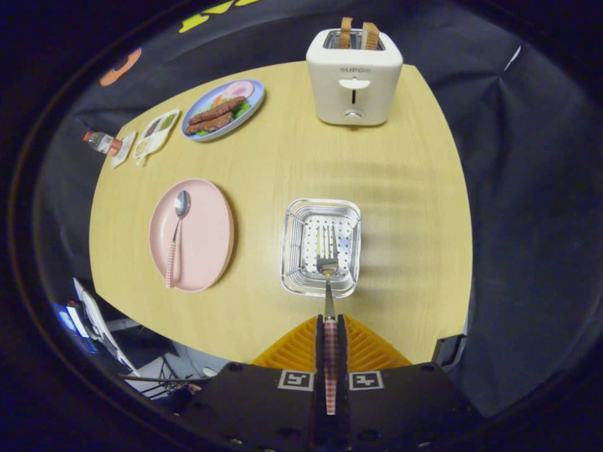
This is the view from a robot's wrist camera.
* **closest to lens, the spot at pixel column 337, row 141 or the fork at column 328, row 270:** The fork at column 328, row 270.
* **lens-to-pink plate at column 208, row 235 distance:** 32.6 cm.
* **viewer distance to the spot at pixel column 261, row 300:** 30.1 cm.
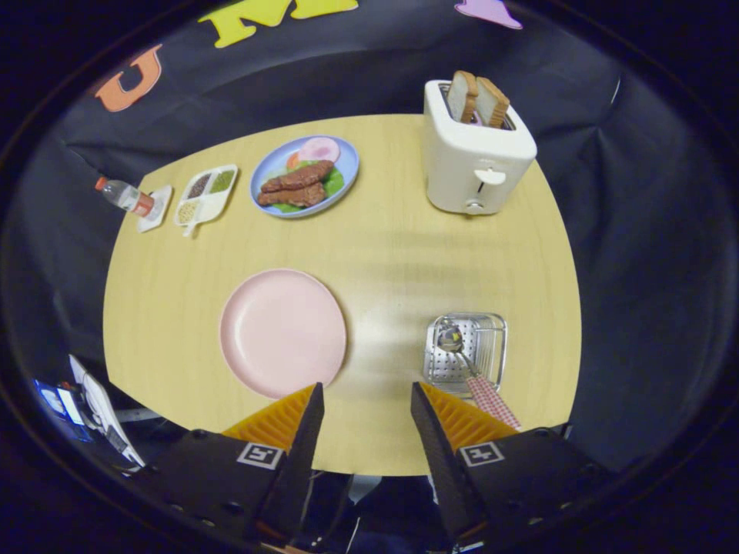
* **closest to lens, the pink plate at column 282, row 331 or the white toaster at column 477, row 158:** The white toaster.
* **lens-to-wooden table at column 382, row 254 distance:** 36.8 cm.
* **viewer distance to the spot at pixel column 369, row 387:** 31.8 cm.
